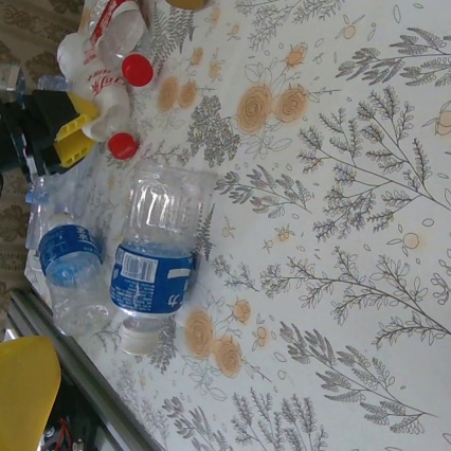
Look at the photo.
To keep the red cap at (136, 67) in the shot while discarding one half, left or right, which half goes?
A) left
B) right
B

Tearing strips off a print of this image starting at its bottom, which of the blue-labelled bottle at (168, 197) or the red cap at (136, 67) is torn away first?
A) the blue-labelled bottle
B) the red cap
A

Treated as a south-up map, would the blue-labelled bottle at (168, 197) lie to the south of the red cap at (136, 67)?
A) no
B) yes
A

